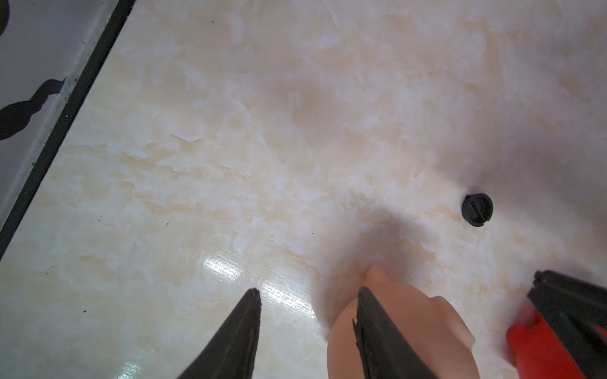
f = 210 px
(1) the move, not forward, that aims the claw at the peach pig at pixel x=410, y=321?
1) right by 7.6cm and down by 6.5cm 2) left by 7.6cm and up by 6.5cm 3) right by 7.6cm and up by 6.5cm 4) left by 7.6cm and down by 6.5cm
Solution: 1
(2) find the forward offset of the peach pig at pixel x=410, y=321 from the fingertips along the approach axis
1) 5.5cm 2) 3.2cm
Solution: 2
